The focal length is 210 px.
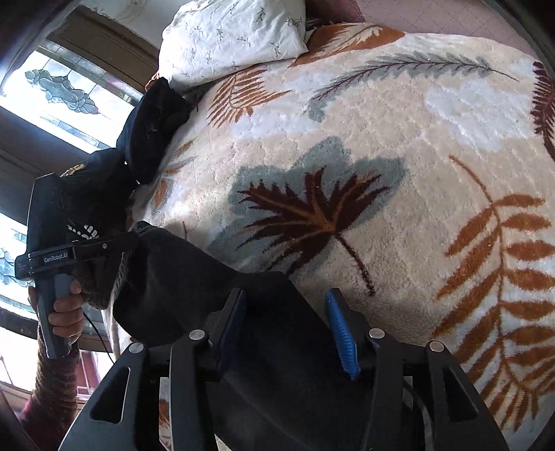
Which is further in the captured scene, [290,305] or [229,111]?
[229,111]

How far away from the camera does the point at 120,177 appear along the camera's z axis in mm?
319

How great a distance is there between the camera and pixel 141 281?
0.173 metres

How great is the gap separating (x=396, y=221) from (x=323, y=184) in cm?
5.9

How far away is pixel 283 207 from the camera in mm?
162

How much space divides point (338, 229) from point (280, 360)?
8.8 cm

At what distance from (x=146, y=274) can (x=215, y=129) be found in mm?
212

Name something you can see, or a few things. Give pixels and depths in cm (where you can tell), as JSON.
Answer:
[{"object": "window", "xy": [52, 103]}, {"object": "black fabric", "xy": [277, 329], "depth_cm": 11.4}]

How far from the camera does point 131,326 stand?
165mm

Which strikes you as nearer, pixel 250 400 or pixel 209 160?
pixel 250 400

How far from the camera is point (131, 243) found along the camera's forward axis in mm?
176

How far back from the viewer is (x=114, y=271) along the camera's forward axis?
1.042 ft

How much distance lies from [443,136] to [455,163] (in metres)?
0.025

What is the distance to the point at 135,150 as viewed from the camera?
0.956 ft

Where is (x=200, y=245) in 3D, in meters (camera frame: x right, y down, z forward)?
(-0.082, 0.008, 0.199)

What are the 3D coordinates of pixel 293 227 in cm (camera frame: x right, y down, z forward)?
(0.7, -0.7, 15.2)

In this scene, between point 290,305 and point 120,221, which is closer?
point 290,305

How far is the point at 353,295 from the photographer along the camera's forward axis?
0.117 m
